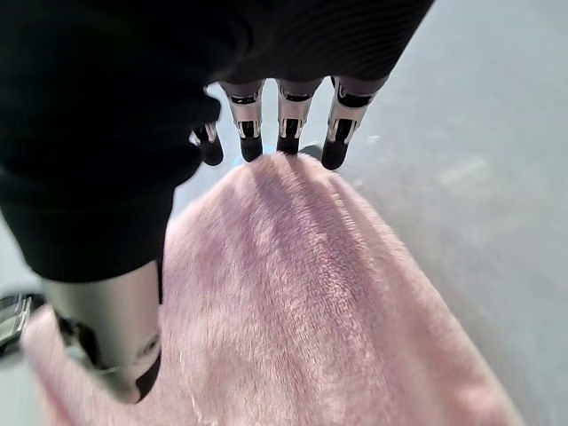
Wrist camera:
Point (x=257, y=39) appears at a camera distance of 6.5cm.
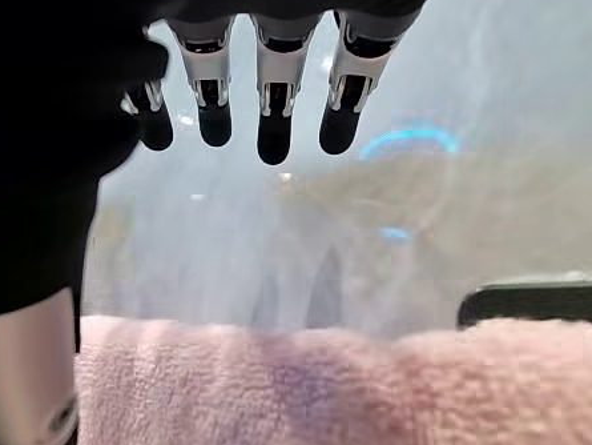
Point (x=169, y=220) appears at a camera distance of 28.4cm.
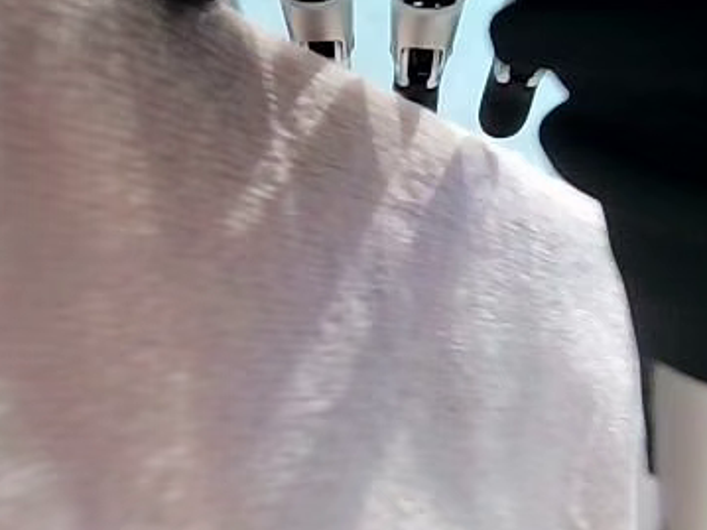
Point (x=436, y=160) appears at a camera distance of 16.8cm.
